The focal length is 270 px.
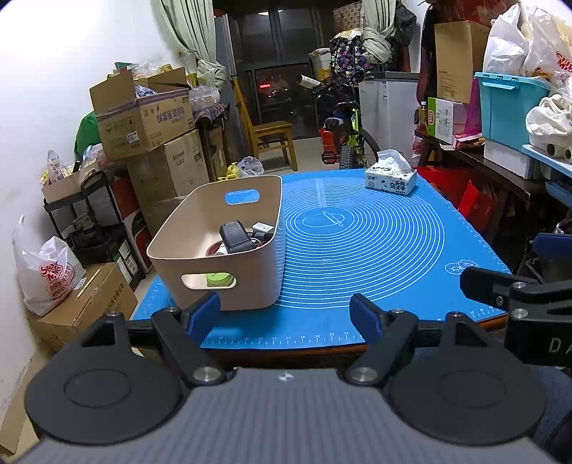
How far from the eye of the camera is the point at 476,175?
1032mm

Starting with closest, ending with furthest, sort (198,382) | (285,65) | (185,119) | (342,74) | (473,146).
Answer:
1. (198,382)
2. (473,146)
3. (185,119)
4. (342,74)
5. (285,65)

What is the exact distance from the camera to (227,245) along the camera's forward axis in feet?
1.610

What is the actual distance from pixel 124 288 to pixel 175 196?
1.606 ft

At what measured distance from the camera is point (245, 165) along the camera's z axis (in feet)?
6.982

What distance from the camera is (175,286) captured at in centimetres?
36.6

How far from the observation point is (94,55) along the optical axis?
3.811 feet

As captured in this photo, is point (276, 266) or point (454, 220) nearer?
point (276, 266)

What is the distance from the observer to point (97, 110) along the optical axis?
0.854 meters

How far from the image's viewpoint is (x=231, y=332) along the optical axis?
0.364 metres

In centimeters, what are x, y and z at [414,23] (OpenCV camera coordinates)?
(104.6, -171.0, 146.0)

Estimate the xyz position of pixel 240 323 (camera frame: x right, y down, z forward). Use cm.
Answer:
(-6.9, 13.5, 37.9)

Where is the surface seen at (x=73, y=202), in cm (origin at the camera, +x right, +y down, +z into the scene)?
(-89.5, -13.1, 85.1)

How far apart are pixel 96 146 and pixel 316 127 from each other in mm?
2847

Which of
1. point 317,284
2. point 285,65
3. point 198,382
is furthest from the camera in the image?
point 285,65

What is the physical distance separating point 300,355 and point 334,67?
2390 millimetres

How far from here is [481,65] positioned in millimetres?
766

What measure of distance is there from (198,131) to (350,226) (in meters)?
1.173

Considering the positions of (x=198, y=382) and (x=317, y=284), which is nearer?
(x=198, y=382)

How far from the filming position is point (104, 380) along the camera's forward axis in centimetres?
4.7

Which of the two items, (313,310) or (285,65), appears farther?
(285,65)

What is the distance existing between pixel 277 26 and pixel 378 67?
1.684 meters

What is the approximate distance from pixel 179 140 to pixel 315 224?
91.0cm
